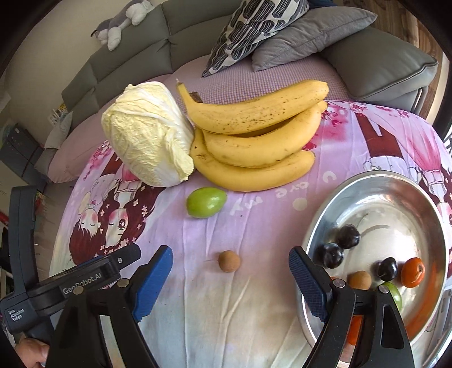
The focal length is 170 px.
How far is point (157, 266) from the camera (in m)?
0.091
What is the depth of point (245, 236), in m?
0.209
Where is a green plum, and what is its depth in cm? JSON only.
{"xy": [206, 201], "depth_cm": 21.5}
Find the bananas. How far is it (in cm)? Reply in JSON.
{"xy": [254, 144], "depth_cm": 19.2}
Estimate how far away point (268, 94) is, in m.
0.168
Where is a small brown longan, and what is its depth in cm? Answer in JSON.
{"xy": [229, 261], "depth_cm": 18.6}
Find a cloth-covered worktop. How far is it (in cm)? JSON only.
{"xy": [254, 306], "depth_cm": 16.7}
